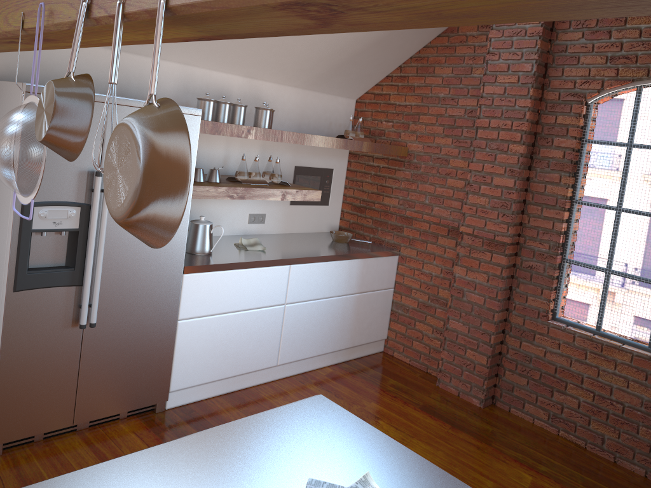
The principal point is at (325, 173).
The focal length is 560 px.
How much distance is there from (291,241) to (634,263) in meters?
4.40

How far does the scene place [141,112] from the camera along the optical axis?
0.93 metres

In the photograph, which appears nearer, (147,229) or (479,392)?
(147,229)

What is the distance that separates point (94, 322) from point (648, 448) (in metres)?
3.17

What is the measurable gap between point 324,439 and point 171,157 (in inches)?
39.5

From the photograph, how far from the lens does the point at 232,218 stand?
427 centimetres

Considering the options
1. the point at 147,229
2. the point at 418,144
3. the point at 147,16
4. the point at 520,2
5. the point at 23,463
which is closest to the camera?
the point at 520,2

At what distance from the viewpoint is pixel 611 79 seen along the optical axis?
11.4 feet

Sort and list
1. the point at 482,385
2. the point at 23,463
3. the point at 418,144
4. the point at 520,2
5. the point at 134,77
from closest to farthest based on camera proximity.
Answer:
the point at 520,2, the point at 23,463, the point at 134,77, the point at 482,385, the point at 418,144

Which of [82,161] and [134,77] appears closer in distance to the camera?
[82,161]

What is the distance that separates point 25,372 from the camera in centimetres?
268

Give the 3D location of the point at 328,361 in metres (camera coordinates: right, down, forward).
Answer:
(0.02, 1.41, 4.20)

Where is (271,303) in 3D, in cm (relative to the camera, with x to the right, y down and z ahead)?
(-36, 86, 370)

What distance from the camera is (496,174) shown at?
387cm

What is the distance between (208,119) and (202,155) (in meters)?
0.60

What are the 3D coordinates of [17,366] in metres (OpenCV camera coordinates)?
(-1.46, 0.92, 2.65)

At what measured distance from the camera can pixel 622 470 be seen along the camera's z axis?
3281mm

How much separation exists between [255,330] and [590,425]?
2.18 metres

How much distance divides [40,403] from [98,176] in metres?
1.15

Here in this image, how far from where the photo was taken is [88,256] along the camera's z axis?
2754mm

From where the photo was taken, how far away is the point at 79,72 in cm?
335

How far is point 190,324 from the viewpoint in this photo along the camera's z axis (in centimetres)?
329

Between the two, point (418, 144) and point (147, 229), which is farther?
point (418, 144)
